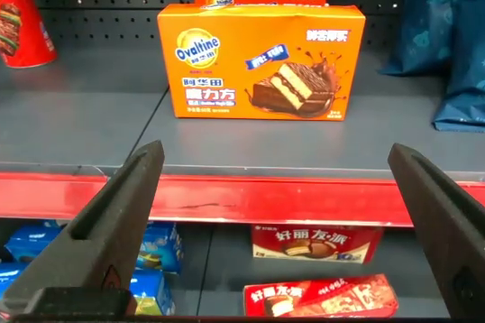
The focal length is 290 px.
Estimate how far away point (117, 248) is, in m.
0.081
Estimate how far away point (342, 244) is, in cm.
61.7
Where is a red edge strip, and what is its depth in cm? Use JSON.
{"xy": [197, 198], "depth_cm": 25.3}
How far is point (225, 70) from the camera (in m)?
0.290
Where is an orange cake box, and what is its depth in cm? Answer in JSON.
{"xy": [261, 58], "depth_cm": 28.3}
